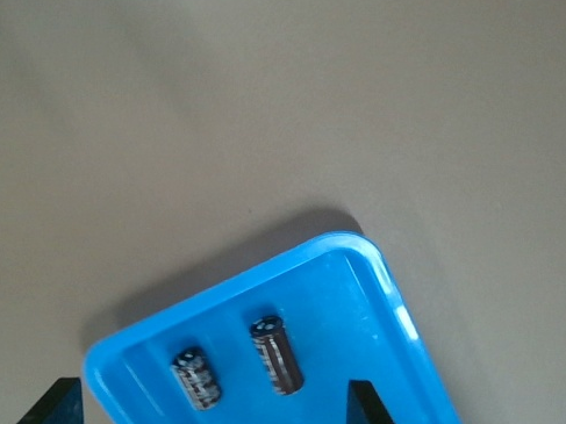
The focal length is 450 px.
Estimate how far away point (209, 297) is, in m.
0.350
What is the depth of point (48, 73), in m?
0.328
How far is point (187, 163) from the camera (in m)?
0.348
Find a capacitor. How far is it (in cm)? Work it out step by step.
Location: (269, 336)
Endpoints: (263, 318), (290, 394)
Size in pixels = √((290 - 263)² + (394 - 318)²) = 81 px
Actual size ≈ 6.7 cm
Distance from the camera = focal length × actual size / size in pixels = 450 × 6.7 / 81 = 37.2 cm
